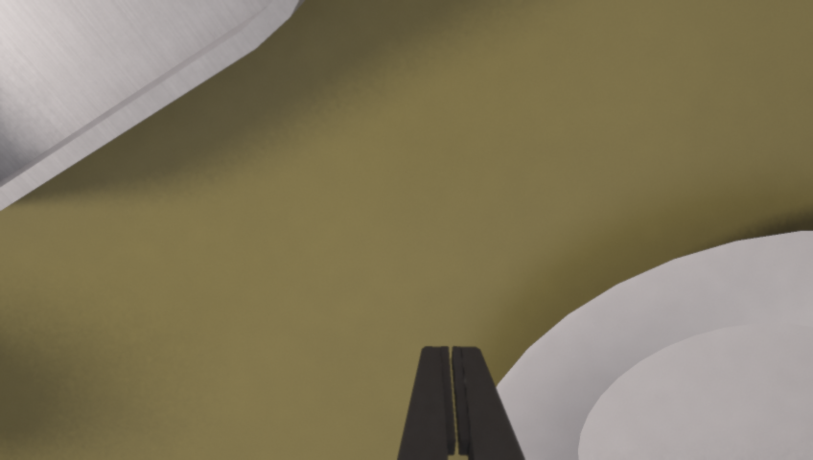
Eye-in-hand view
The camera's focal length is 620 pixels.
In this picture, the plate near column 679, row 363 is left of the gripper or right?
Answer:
right
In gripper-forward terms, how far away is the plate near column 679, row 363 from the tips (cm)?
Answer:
5.8 centimetres
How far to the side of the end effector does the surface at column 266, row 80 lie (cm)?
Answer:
4.6 centimetres to the left
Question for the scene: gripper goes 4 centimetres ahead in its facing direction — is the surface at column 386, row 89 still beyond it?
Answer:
yes
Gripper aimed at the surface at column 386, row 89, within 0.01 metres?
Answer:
no
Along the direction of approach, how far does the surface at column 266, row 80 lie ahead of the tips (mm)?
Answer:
76 millimetres
